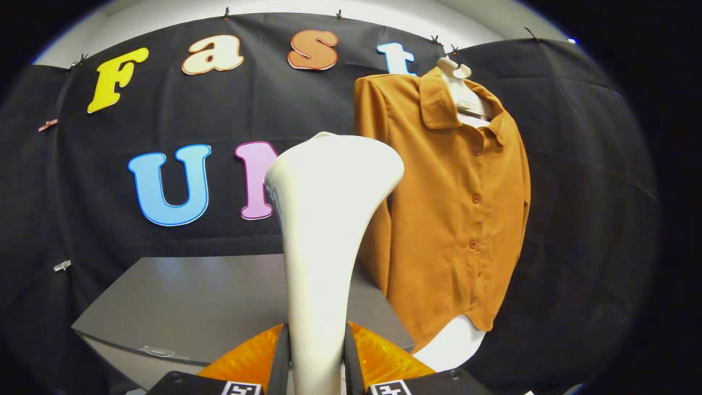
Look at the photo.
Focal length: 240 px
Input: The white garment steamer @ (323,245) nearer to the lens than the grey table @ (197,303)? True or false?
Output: true
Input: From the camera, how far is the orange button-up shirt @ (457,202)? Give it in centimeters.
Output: about 40.7 cm
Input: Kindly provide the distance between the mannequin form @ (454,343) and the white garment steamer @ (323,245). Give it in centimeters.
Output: about 55.9 cm
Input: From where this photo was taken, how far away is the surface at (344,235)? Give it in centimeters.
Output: about 12.6 cm
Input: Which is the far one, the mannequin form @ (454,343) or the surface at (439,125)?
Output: the mannequin form @ (454,343)
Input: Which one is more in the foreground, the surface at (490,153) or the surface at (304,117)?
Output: the surface at (490,153)
